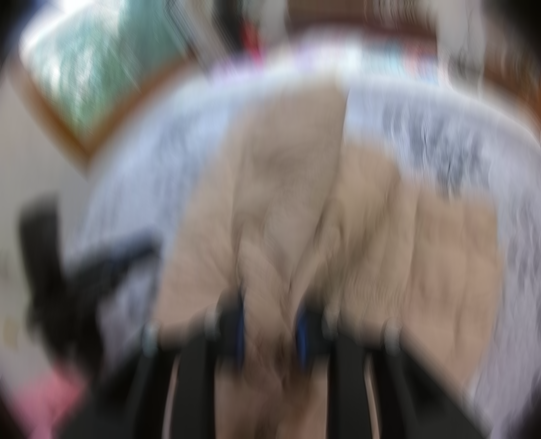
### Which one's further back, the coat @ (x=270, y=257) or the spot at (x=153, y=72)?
the spot at (x=153, y=72)

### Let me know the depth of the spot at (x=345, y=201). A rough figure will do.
approx. 5 inches

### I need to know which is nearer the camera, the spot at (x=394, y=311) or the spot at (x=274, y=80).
the spot at (x=394, y=311)

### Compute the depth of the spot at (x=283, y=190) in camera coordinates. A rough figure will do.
approx. 4 inches

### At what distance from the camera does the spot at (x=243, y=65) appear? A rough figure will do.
approx. 37 inches

